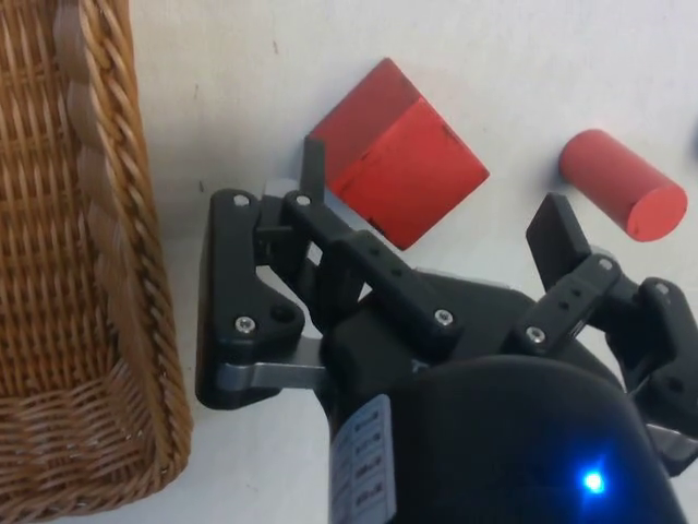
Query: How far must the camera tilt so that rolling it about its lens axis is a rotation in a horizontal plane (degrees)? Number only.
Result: 36
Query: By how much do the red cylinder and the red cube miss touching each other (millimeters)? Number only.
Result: 65
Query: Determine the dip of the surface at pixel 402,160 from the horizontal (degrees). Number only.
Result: 2
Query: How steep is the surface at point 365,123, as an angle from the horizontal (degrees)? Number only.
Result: 90
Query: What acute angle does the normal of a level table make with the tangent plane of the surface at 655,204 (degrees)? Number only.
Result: 88
